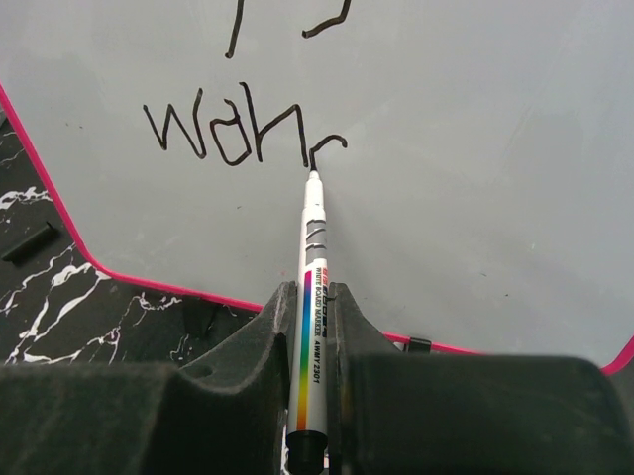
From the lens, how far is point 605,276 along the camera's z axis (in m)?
0.19

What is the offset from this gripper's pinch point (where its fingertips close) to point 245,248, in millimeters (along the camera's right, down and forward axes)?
(-41, -12, 107)

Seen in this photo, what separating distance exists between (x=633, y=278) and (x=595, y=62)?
0.339ft

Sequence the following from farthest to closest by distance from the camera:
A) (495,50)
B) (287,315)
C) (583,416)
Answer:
(495,50), (287,315), (583,416)

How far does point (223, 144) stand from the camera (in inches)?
8.30

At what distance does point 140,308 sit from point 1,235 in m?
0.15

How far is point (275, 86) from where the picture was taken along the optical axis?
7.16 inches

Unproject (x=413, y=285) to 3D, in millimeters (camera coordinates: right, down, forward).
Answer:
(53, 26, 233)

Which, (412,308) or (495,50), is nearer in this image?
(495,50)

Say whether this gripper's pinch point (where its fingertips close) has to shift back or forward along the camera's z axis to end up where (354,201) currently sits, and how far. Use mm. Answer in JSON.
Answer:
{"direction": "forward", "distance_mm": 60}

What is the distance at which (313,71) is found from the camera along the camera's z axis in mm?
173

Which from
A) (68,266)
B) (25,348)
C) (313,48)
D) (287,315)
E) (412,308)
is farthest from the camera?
(68,266)

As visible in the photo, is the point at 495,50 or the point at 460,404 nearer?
the point at 460,404

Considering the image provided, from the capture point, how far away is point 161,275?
298 millimetres

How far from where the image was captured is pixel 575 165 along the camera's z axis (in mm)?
163

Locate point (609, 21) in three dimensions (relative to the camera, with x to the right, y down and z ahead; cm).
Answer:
(9.2, -6.8, 13.0)

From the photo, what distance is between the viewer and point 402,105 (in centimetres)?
17.0

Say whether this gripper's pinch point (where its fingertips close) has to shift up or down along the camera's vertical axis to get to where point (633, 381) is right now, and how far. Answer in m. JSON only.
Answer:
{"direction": "down", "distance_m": 0.071}

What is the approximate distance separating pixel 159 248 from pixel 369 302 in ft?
0.45

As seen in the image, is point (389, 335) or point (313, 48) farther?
point (389, 335)

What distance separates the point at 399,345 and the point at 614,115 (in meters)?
0.17

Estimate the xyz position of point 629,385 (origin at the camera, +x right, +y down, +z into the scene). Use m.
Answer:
(0.195, 0.092, 0.255)

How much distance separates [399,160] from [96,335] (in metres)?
0.26

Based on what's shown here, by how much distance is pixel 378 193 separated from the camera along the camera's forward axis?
20.2 centimetres

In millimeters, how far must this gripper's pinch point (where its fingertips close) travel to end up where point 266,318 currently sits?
44

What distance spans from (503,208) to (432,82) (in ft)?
0.21

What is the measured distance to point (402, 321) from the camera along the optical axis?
0.25 meters
